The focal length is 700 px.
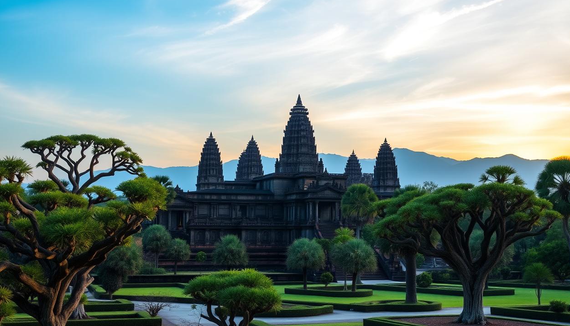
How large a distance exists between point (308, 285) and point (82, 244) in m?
51.3

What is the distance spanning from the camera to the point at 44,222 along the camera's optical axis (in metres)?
25.2

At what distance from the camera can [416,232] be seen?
146ft

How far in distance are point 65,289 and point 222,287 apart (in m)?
6.15

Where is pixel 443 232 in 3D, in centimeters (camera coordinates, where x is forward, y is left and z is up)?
(4063, -920, -406)

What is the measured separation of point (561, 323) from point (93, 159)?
2939 centimetres

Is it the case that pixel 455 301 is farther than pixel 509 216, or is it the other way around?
pixel 455 301

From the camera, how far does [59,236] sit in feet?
78.9

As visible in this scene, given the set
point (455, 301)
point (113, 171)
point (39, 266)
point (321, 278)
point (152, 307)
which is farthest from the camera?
point (321, 278)

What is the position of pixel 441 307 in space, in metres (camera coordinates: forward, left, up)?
(51.78, -11.55, -10.70)

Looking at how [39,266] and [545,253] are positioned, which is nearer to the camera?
[39,266]

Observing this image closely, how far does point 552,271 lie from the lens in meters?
73.4

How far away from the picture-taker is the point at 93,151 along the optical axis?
38.7m

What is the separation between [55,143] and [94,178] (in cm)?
309

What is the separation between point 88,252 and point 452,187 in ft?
78.8

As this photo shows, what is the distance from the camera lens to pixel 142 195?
26060mm

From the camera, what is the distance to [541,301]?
56914mm

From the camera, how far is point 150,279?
73408mm

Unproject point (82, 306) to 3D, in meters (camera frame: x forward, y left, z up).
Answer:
(43.21, 12.42, -8.78)

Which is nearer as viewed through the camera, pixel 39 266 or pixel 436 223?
pixel 39 266

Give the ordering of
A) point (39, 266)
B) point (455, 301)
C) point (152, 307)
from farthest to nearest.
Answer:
1. point (455, 301)
2. point (152, 307)
3. point (39, 266)

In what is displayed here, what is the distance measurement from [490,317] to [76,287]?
2635cm

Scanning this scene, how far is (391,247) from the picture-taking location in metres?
54.9
